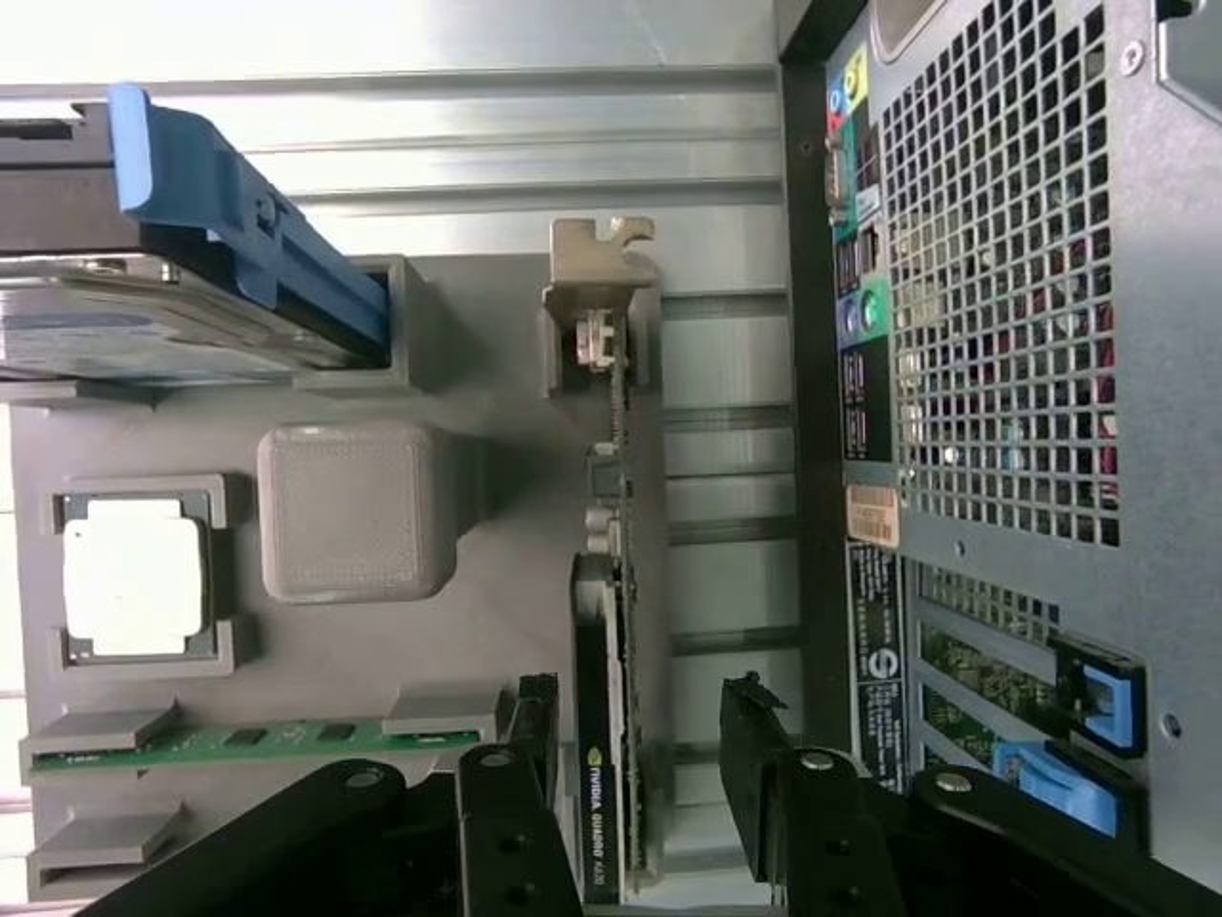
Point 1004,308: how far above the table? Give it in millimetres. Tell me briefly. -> Its height is 109 mm.
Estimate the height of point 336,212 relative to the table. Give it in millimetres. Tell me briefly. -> Its height is 0 mm.
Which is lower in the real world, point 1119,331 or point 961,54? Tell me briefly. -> Point 961,54 is lower.
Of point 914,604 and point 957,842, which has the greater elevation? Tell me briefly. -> Point 957,842 is higher.
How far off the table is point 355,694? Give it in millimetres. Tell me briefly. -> It's 0 mm up.
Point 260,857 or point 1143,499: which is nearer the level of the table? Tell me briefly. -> It's point 1143,499.
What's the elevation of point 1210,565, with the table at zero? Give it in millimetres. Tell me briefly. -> It's 161 mm up.
